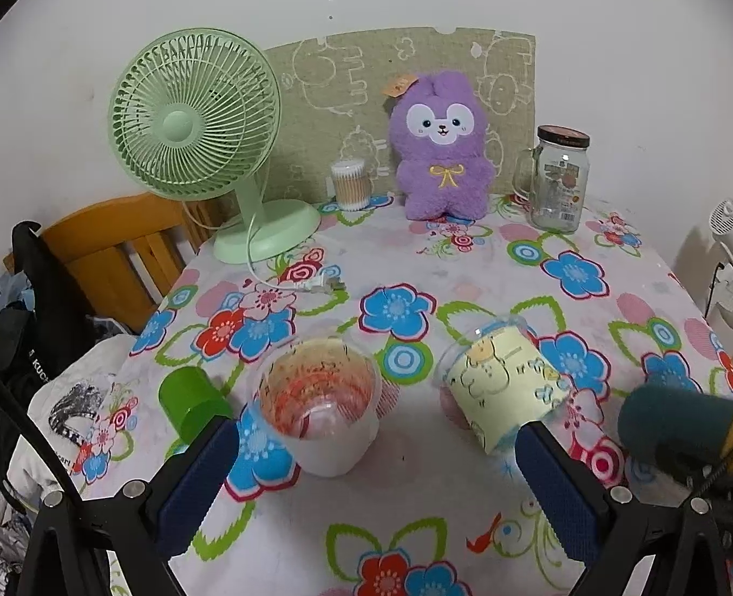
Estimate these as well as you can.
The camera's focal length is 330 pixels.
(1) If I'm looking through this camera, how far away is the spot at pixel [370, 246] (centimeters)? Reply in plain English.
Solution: The z-distance from the camera to the spot at pixel [370, 246] is 42.6 cm.
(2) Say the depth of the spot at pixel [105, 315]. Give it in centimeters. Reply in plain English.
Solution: Seen from the camera, the spot at pixel [105, 315] lies at a depth of 74.3 cm.
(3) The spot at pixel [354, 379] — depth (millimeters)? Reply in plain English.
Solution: The z-distance from the camera to the spot at pixel [354, 379] is 215 mm.
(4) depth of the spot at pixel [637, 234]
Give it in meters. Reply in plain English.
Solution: The estimated depth of the spot at pixel [637, 234] from the camera is 0.387 m.
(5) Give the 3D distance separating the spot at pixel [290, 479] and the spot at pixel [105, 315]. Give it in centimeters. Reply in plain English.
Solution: Taking depth into account, the spot at pixel [290, 479] and the spot at pixel [105, 315] are 88.8 cm apart.
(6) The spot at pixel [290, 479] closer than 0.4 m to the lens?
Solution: Yes
